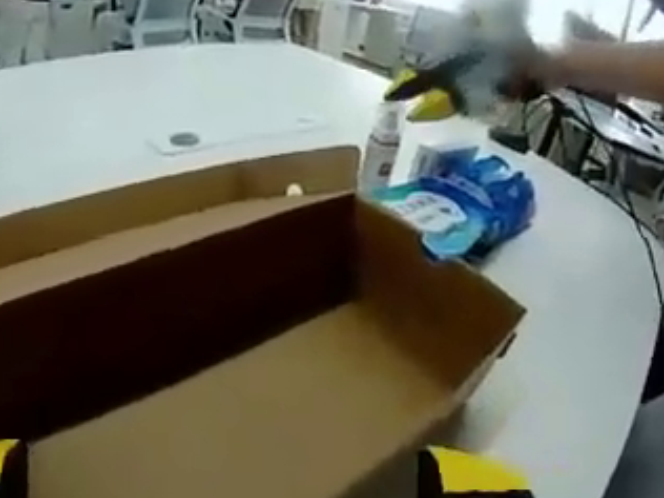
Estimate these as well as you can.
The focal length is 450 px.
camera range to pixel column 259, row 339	305 millimeters
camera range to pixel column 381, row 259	326 millimeters
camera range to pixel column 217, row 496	205 millimeters
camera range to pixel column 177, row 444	224 millimeters
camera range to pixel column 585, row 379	352 millimeters
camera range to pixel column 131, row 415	230 millimeters
